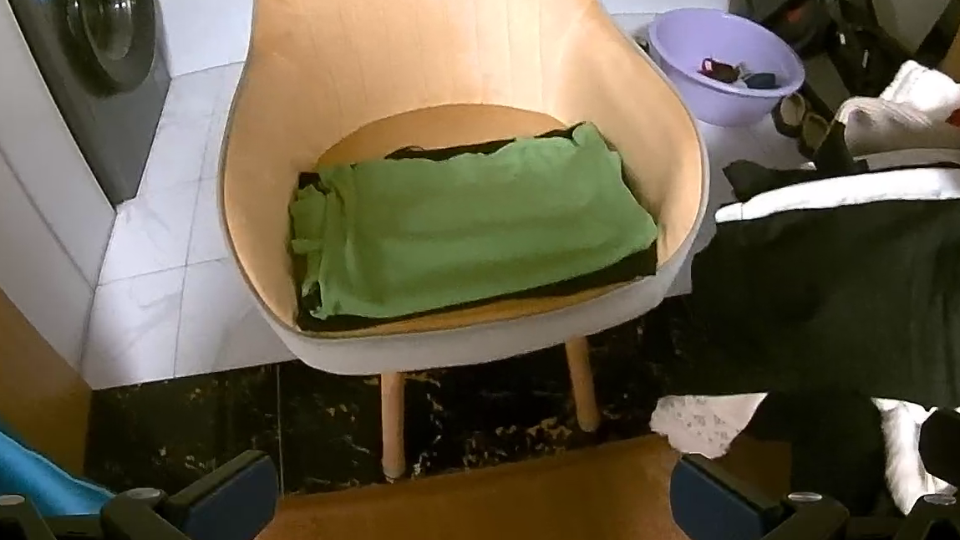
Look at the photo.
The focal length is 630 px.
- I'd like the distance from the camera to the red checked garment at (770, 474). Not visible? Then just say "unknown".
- unknown
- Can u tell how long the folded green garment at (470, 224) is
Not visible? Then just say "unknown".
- My estimate is 407 millimetres.
